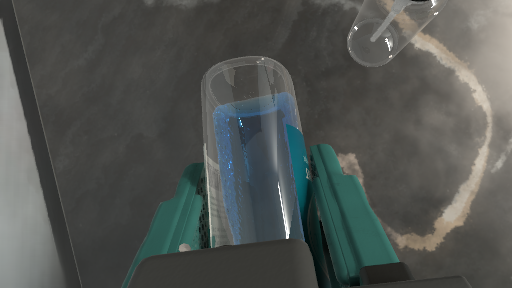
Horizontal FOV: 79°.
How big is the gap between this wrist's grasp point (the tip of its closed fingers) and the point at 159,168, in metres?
0.132

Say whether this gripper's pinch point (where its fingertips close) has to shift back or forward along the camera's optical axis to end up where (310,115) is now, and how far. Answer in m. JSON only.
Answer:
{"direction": "forward", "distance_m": 0.093}

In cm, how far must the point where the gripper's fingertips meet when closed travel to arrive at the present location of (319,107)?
11.4

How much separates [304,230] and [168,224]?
0.162 ft

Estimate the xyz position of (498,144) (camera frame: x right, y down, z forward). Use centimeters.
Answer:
(18.2, 0.0, 23.5)

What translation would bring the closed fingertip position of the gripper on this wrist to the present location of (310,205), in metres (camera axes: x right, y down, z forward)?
(0.019, 0.007, -0.035)

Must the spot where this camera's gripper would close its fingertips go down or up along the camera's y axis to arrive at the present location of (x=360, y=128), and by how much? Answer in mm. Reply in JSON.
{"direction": "up", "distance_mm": 29}

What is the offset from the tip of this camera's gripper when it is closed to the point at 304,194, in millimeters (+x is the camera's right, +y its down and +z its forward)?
(16, 3, -37)

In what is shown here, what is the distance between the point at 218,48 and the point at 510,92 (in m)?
0.229

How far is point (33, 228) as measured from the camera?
28.2 centimetres

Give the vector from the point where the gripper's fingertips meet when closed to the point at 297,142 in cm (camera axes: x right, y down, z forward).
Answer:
(1.5, -1.7, -2.8)

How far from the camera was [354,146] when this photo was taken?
246mm

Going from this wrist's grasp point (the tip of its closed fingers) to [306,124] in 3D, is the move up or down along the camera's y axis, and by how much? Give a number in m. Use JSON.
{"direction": "up", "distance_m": 0.032}

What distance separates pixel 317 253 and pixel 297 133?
0.048 m

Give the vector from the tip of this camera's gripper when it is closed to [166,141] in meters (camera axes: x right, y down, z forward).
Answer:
(-0.077, -0.019, 0.104)

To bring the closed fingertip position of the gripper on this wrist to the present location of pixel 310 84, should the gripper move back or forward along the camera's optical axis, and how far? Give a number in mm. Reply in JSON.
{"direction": "forward", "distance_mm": 94}

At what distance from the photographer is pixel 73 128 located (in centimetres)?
27.0

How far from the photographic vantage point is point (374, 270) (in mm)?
80

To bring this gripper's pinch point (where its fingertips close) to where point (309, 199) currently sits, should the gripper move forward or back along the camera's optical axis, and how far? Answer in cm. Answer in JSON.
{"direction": "back", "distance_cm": 3.4}

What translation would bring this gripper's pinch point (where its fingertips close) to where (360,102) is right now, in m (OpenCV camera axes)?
(0.080, -0.049, 0.090)
